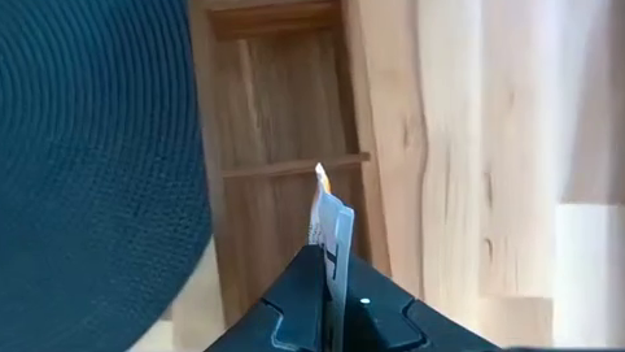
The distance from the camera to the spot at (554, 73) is 25.2 centimetres.
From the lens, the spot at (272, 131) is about 23.3 centimetres away.
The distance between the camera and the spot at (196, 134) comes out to 24.0 centimetres.
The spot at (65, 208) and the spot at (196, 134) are 8.6 centimetres apart.
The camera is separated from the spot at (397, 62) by 24.8 centimetres.
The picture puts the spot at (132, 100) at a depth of 23.9 centimetres.
